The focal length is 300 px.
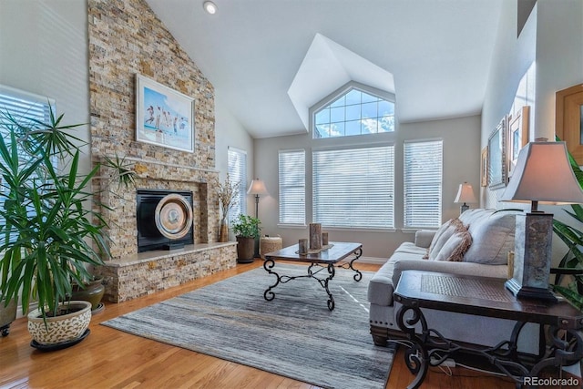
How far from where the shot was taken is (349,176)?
5.72 meters

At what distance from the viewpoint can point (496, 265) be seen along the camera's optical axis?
212 centimetres

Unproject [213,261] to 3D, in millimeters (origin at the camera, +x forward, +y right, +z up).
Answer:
(4750, -1224, -1045)

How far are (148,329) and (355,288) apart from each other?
94.4 inches

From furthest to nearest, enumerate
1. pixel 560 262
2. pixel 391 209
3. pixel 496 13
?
pixel 391 209, pixel 496 13, pixel 560 262

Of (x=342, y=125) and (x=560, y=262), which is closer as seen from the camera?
(x=560, y=262)

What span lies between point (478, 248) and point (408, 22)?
276cm

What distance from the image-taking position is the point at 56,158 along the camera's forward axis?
3.27 m

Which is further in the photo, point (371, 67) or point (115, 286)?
point (371, 67)

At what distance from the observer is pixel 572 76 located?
193cm

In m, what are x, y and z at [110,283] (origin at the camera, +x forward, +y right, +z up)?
(3.45, -2.06, -1.02)

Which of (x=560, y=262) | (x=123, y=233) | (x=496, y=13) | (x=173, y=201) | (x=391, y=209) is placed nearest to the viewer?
(x=560, y=262)

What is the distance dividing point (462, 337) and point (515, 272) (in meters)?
0.64

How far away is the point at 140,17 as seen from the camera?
4129 millimetres

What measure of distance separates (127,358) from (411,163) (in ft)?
15.8

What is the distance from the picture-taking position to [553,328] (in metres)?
1.49

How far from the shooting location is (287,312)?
306 centimetres

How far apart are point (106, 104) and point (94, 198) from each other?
117 cm

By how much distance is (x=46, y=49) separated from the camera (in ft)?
10.5

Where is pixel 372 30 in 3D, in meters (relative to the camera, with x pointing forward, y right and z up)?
(3.79, 1.01, 2.06)

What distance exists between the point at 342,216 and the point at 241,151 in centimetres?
243

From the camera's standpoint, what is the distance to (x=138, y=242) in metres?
4.04

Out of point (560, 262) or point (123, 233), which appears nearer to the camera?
point (560, 262)
